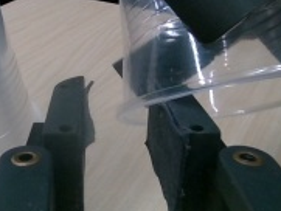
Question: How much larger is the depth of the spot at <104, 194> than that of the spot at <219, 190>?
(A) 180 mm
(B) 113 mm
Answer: (A)

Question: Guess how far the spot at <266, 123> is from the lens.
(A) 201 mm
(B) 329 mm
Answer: (B)

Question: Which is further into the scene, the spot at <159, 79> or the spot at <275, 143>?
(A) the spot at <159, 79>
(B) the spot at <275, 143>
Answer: (B)

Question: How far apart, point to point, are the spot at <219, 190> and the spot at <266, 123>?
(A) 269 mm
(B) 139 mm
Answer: (A)

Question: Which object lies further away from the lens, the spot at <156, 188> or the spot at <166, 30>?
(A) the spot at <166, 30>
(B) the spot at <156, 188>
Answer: (B)

